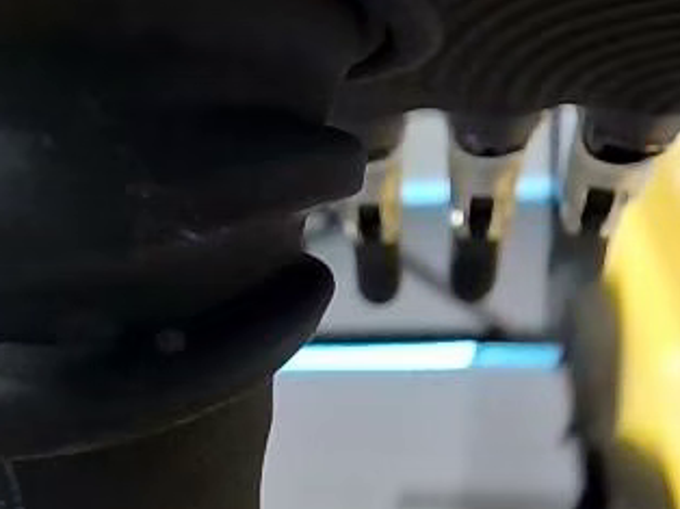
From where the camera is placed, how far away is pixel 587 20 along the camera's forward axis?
7.9 centimetres

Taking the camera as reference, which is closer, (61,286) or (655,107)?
(61,286)

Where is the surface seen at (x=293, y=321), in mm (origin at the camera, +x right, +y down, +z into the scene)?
(-5, 7, 66)

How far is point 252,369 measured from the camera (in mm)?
62

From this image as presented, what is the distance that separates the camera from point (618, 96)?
94 mm

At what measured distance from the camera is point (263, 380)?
0.064 m

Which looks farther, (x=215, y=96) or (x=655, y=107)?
(x=655, y=107)

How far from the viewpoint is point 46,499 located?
0.206 ft

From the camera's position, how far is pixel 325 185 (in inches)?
2.47

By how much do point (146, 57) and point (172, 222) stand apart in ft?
0.037

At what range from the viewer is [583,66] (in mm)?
87

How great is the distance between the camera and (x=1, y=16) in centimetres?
4.4

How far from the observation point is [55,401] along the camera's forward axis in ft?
0.176

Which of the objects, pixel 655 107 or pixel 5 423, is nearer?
pixel 5 423

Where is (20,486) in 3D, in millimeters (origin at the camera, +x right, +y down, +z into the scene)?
(-30, 22, 61)

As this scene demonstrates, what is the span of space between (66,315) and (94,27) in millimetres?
22

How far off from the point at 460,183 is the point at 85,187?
116mm

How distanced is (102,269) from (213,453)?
0.087ft

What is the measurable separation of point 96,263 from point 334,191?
0.024 metres

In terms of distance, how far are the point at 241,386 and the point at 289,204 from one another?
18 mm

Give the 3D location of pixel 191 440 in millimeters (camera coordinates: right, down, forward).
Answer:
(-15, 19, 65)
